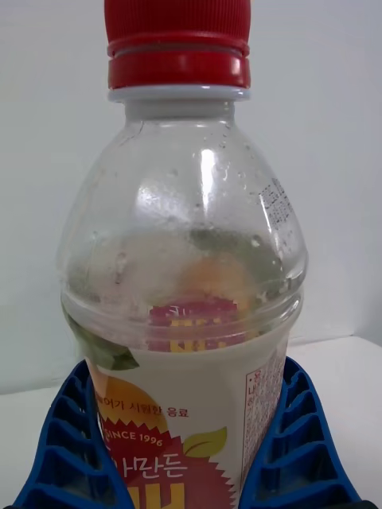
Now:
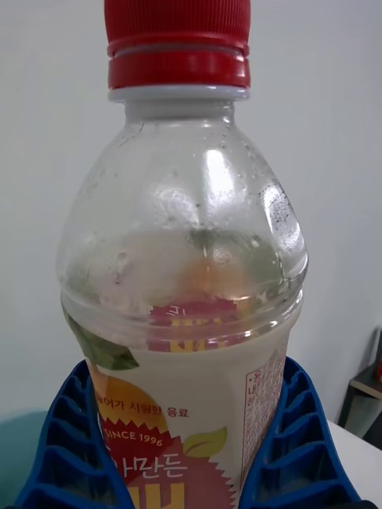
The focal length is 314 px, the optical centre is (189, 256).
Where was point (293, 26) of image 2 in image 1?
out of view
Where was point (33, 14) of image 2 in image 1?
out of view
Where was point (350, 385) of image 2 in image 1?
out of view
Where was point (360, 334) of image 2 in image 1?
out of view
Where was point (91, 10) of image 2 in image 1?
out of view
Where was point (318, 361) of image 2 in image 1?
out of view
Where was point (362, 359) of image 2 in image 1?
out of view
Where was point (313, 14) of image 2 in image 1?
out of view
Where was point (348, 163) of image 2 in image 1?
out of view
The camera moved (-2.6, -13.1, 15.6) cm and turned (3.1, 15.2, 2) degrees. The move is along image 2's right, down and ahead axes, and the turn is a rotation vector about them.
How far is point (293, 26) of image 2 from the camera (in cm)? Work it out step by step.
Same point in image 1: out of view, so can't triangulate
Depth: about 45.6 cm
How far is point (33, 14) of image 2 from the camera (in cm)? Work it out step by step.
Same point in image 1: out of view, so can't triangulate
Depth: about 24.7 cm
